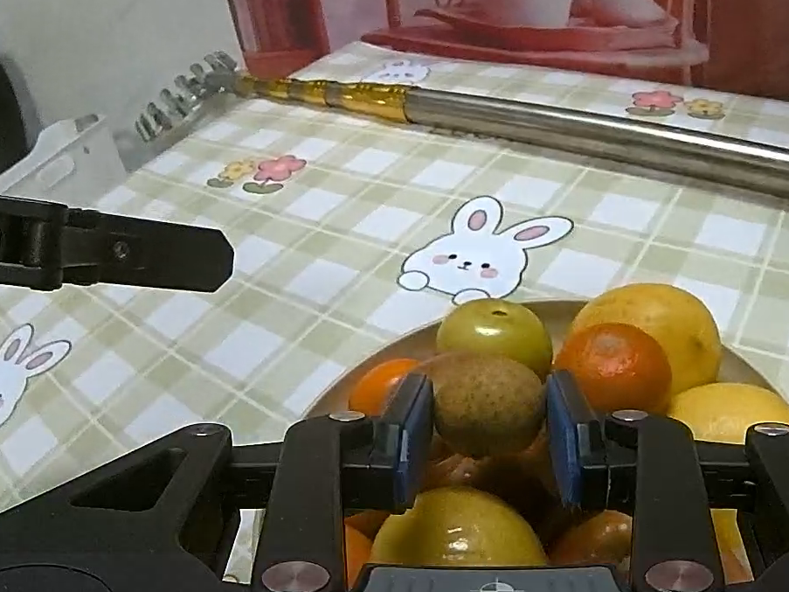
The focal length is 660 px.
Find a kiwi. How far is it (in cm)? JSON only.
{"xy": [487, 409], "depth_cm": 14.0}
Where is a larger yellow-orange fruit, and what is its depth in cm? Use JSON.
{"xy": [672, 315], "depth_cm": 23.5}
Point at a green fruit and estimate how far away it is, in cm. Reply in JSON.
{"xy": [511, 330], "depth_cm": 25.1}
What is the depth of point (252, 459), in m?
0.090
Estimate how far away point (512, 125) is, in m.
0.486
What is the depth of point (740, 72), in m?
0.725
